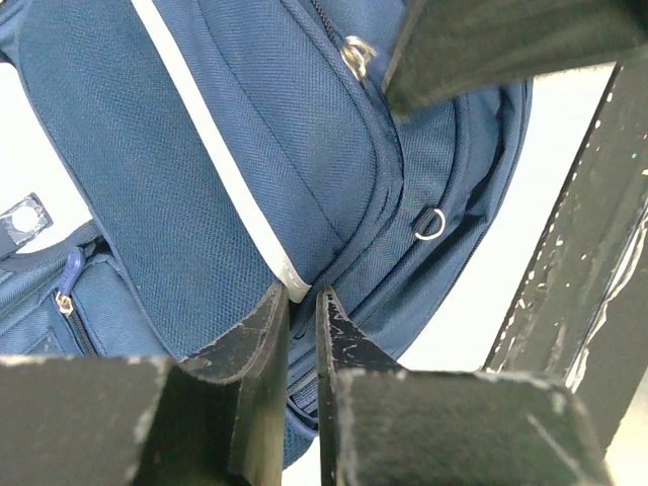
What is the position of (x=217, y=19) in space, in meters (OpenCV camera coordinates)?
(-0.041, -0.089, 0.154)

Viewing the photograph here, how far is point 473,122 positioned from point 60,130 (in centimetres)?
20.5

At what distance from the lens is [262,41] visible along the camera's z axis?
146 millimetres

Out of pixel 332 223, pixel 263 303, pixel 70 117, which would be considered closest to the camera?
pixel 263 303

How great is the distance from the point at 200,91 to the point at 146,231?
7.4 cm

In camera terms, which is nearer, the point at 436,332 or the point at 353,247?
the point at 353,247

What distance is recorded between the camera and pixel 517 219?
0.298 metres

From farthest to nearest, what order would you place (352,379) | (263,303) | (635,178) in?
1. (635,178)
2. (263,303)
3. (352,379)

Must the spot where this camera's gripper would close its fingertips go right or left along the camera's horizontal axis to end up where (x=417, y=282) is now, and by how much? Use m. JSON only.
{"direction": "right", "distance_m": 0.047}

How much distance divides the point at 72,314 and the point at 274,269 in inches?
6.27

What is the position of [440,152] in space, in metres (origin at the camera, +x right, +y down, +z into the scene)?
(0.046, -0.036, 0.153)

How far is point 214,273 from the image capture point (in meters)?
0.175

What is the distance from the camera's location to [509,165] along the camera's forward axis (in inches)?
6.60

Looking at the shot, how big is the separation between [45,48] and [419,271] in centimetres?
21.7

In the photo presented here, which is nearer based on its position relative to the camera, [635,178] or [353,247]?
[353,247]

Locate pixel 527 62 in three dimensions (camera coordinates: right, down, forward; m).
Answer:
(0.062, -0.056, 0.119)

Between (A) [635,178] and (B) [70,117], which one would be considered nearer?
(B) [70,117]

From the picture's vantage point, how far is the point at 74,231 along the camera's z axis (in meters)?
0.231

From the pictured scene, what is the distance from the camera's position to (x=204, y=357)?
8.0 centimetres

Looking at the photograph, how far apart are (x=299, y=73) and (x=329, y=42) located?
1.5cm

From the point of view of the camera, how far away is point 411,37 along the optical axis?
0.118 meters

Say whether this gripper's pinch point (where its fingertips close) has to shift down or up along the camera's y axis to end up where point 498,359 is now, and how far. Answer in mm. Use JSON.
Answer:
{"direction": "down", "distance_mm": 72}

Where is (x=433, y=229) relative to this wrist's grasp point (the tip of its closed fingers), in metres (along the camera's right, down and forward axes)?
(0.050, -0.024, 0.008)

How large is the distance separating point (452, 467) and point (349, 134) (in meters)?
0.122

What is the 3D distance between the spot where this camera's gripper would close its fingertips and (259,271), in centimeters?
2.6

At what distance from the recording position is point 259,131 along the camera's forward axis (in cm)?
14.8

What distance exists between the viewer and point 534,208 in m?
0.298
